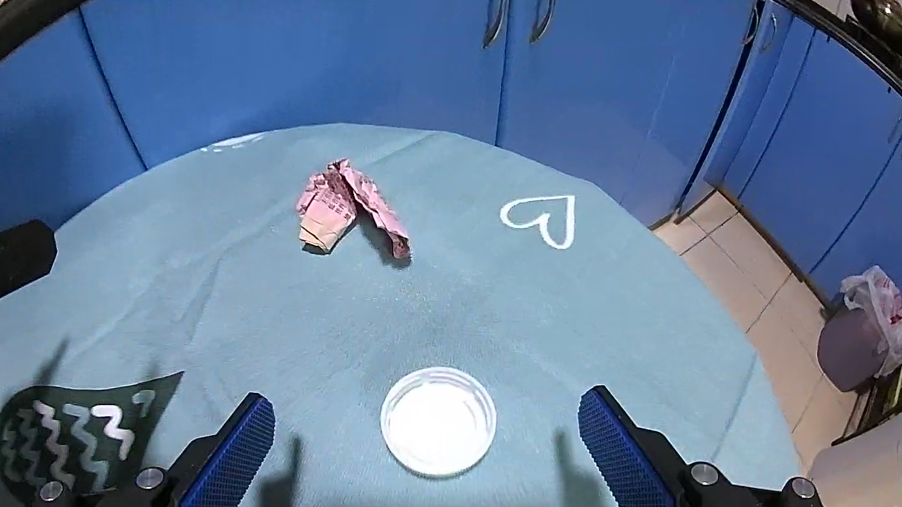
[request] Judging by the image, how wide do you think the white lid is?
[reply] approximately 41 mm
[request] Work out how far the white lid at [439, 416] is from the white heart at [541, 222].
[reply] approximately 123 mm
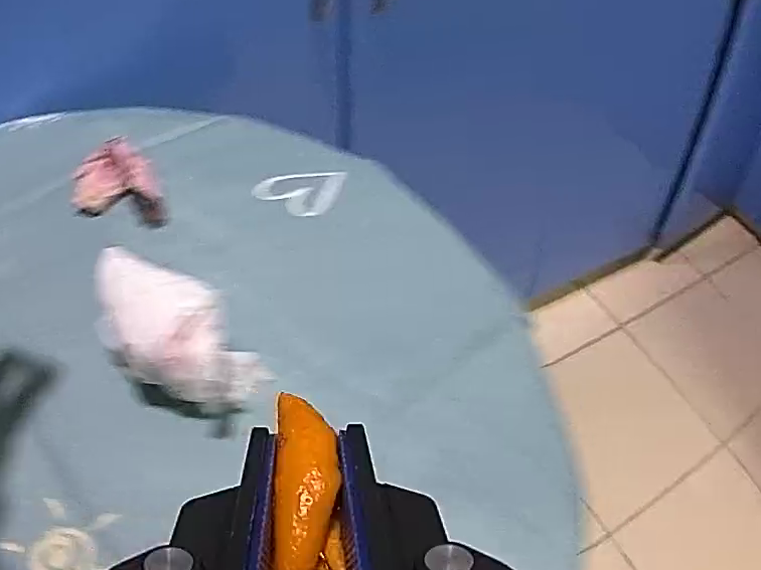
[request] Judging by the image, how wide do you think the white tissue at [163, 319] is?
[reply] approximately 45 mm
